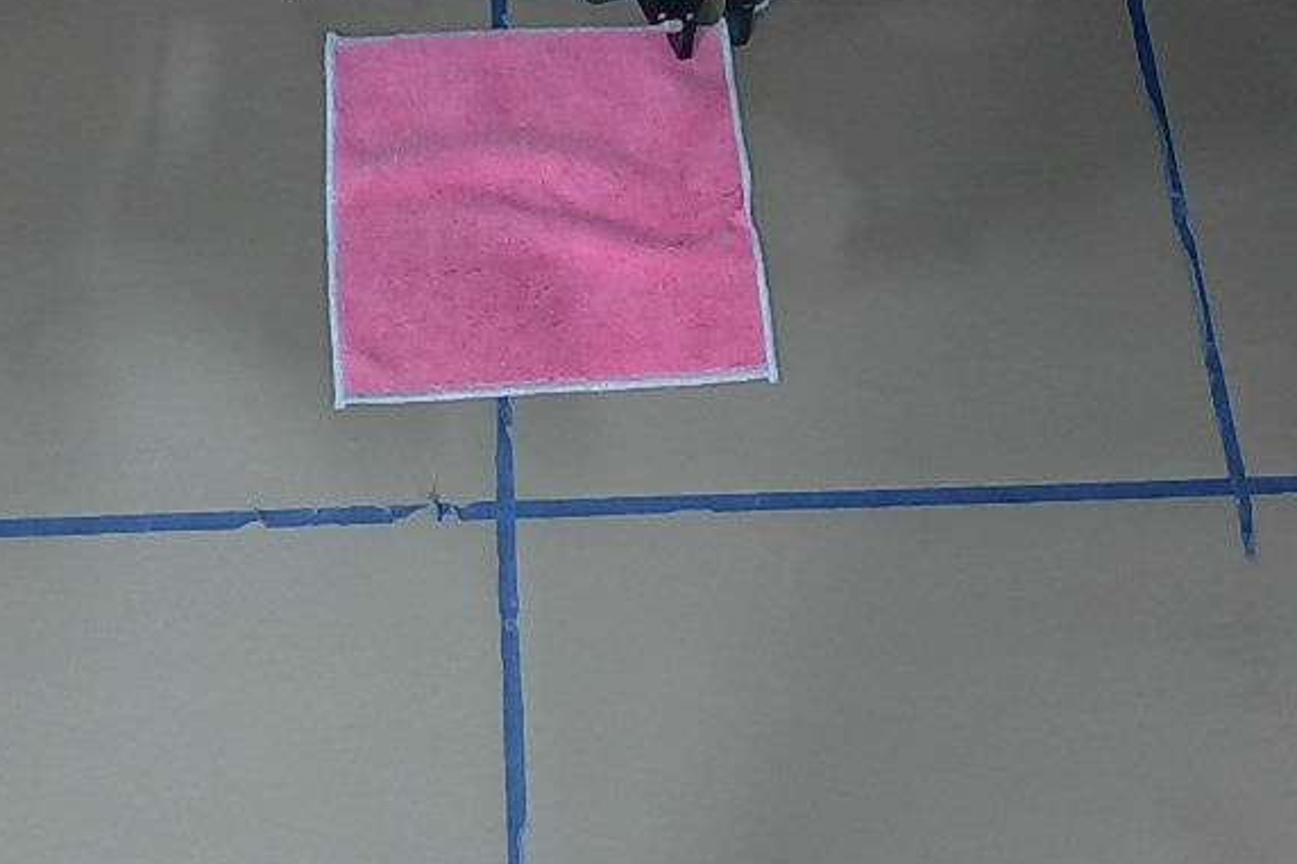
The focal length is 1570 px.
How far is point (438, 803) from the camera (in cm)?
77.5
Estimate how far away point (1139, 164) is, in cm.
93.8
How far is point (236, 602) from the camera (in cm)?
80.9
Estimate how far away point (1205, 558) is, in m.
0.84
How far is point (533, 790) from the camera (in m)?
0.78
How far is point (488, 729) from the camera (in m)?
0.79
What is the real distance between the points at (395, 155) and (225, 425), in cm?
18.7
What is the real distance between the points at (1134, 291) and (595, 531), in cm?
34.4
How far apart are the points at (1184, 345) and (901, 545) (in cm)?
20.6
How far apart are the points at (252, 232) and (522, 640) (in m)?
0.28
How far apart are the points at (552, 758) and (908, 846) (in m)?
0.18
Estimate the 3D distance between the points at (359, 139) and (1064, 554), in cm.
46.2
